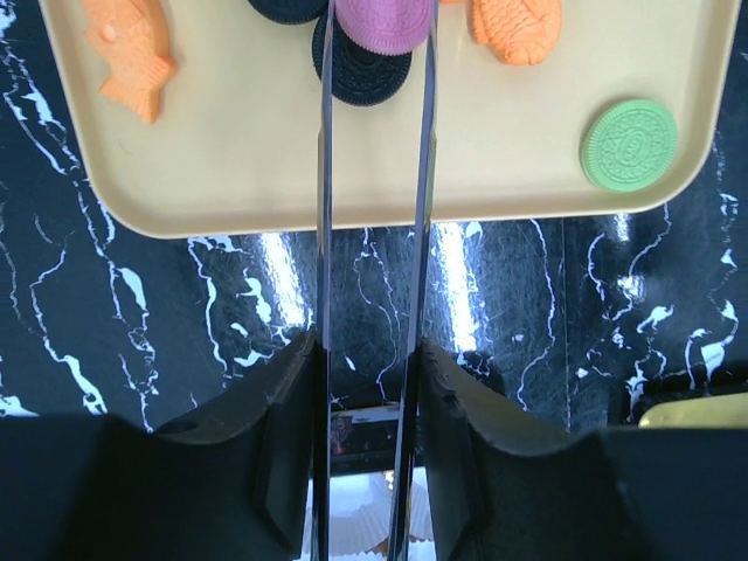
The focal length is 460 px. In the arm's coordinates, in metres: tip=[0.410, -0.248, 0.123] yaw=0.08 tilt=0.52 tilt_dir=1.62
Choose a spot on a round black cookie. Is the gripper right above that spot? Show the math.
Round black cookie: pixel (367, 78)
Where the gripper would land: (368, 251)
Gap right in the image ≈ -0.001 m
Gap up in the image ≈ 0.087 m
Image right, in the arm's axes = (cos(yaw), sin(yaw)) = (cos(0.08), sin(0.08)) = (0.997, 0.080)
Image up, in the arm's axes = (-sin(yaw), cos(yaw)) = (-0.080, 0.997)
Move = gap right × image right + gap up × image up = -0.001 × (0.997, 0.080) + 0.087 × (-0.080, 0.997) = (-0.008, 0.087) m
New position = tip + move = (0.410, -0.248) + (-0.008, 0.087) = (0.402, -0.161) m
Length of the move = √((-0.008)² + 0.087²) = 0.087 m
Lined up (within 0.02 m)? 0.087 ≥ 0.02, so no
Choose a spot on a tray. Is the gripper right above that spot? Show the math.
Tray: pixel (224, 164)
Where the gripper would land: (368, 251)
Gap right in the image ≈ -0.074 m
Gap up in the image ≈ 0.047 m
Image right, in the arm's axes = (cos(yaw), sin(yaw)) = (cos(0.08), sin(0.08)) = (0.997, 0.080)
Image up, in the arm's axes = (-sin(yaw), cos(yaw)) = (-0.080, 0.997)
Move = gap right × image right + gap up × image up = -0.074 × (0.997, 0.080) + 0.047 × (-0.080, 0.997) = (-0.078, 0.041) m
New position = tip + move = (0.410, -0.248) + (-0.078, 0.041) = (0.332, -0.207) m
Length of the move = √((-0.078)² + 0.041²) = 0.088 m
Lined up (within 0.02 m)? 0.088 ≥ 0.02, so no
